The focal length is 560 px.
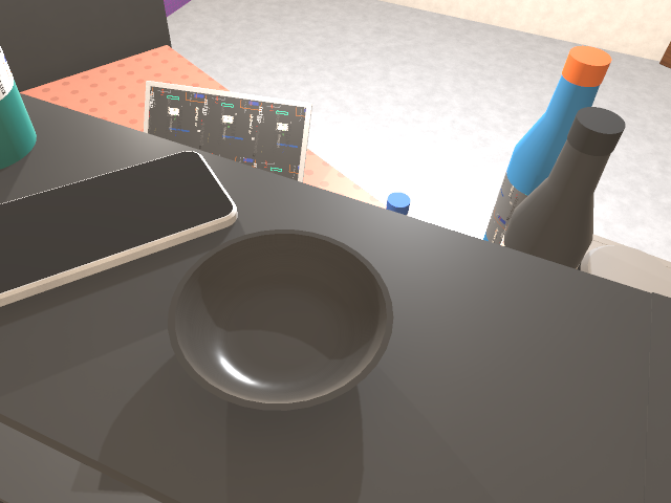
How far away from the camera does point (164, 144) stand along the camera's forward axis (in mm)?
366

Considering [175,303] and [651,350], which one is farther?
[651,350]

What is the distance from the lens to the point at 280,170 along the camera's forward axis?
102.0 cm

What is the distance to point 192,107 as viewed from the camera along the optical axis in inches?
39.90

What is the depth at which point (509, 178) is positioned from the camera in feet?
1.613

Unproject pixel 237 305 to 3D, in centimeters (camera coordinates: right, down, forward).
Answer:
(-4.8, 2.6, 27.4)

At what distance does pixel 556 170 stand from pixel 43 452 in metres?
0.457

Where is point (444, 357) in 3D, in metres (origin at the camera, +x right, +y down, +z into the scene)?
(0.051, 0.050, 0.264)

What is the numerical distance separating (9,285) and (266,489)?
0.160 metres

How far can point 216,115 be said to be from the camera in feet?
3.319

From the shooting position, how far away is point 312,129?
2841 mm

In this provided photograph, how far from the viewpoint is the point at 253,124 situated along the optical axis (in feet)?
3.305

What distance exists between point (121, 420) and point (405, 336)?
13.2 cm

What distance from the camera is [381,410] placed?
0.244 meters

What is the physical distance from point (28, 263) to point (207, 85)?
1126 mm

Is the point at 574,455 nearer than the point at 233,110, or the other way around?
the point at 574,455

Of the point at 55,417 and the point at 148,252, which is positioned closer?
the point at 55,417
